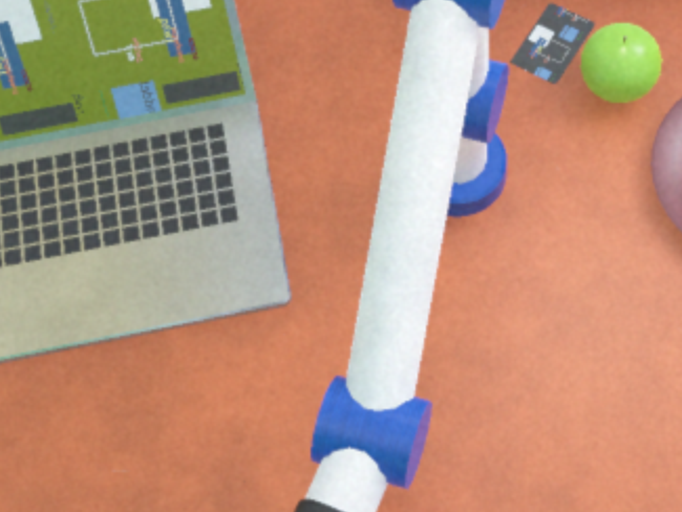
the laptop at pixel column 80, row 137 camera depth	5 ft
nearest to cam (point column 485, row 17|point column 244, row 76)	Point column 485, row 17
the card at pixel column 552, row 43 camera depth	5 ft
